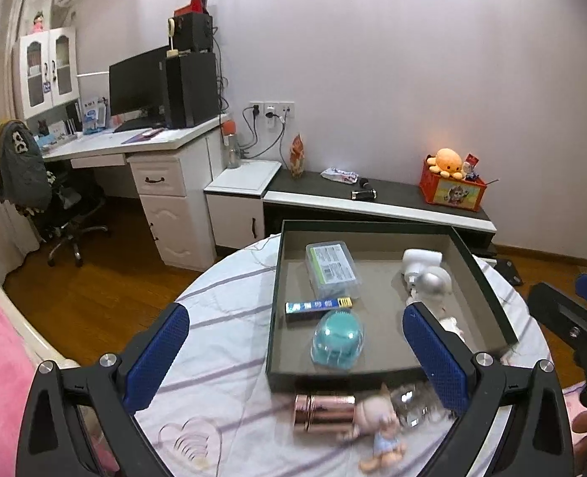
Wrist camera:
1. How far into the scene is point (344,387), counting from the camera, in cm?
Its depth is about 21.0 centimetres.
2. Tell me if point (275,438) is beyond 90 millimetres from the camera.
yes
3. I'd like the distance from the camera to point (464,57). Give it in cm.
I'd say 85.0 centimetres.
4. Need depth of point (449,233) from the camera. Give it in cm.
About 37.0 centimetres from the camera.
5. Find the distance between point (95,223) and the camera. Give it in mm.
About 1647 millimetres.
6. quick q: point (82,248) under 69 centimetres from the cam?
no
